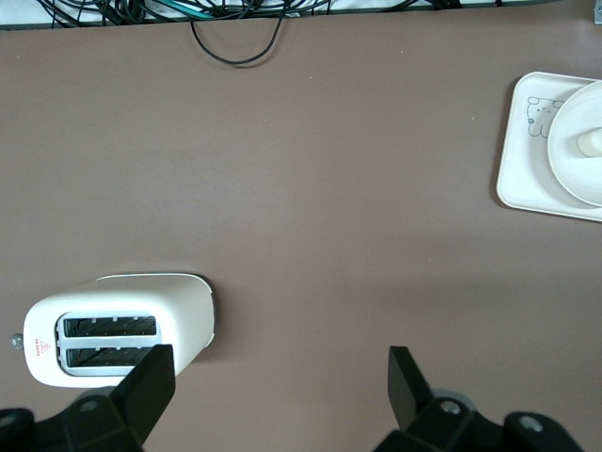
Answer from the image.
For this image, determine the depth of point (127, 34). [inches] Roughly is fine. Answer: 24 inches
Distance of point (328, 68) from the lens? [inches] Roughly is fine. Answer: 24 inches
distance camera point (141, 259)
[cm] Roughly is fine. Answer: 63 centimetres
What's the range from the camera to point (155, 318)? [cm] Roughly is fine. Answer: 48 centimetres
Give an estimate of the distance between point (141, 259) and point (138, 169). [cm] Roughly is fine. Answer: 15 centimetres
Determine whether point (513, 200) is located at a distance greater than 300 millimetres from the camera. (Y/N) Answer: Y
